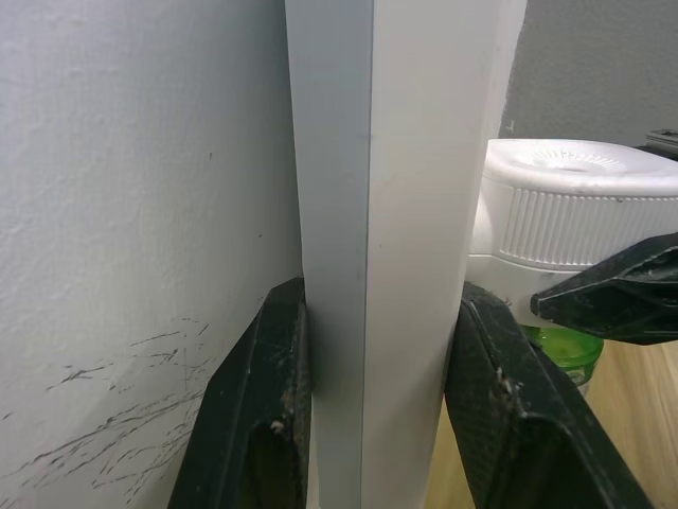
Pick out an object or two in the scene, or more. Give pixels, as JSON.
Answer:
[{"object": "green bottle", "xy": [566, 350]}]

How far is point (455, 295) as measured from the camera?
72mm

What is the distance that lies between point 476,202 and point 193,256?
0.06m

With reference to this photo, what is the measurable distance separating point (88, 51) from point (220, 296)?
57 millimetres

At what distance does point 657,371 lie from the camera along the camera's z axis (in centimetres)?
38.6

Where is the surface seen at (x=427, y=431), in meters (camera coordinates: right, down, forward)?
(0.019, 0.038, 0.088)

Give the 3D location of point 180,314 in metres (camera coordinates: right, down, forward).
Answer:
(-0.035, 0.014, 0.094)

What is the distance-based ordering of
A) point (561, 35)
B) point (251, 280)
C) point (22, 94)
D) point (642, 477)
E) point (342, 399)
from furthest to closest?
1. point (561, 35)
2. point (642, 477)
3. point (251, 280)
4. point (342, 399)
5. point (22, 94)

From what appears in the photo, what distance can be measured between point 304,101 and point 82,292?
0.05 meters

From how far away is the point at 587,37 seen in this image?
0.51 meters

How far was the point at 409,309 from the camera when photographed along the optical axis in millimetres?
71

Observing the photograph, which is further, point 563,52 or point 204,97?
point 563,52

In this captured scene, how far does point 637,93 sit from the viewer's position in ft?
1.70

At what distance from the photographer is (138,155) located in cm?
7.7

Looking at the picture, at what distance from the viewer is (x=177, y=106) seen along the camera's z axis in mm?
81

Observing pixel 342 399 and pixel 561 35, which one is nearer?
pixel 342 399

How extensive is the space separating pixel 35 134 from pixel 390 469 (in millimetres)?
92

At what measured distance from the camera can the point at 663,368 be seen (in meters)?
0.39
